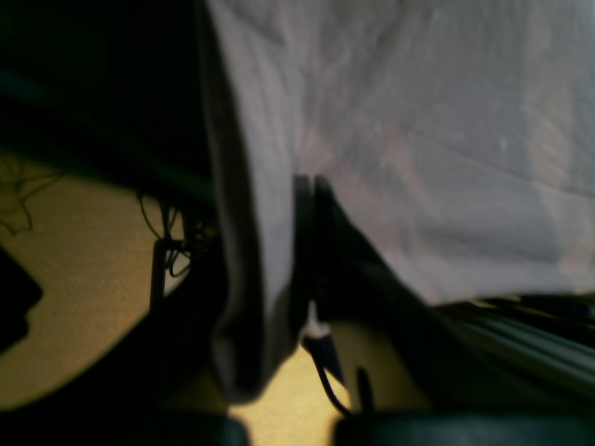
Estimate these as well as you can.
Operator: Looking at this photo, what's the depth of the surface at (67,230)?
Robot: About 76.9 centimeters.
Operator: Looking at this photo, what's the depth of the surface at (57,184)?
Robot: About 74.3 centimeters.
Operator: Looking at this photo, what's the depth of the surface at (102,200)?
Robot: About 79.6 centimeters.
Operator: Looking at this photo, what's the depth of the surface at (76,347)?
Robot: About 80.7 centimeters.
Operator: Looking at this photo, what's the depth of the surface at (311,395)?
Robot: About 117.9 centimeters.
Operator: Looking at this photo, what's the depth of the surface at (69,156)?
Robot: About 10.7 centimeters.
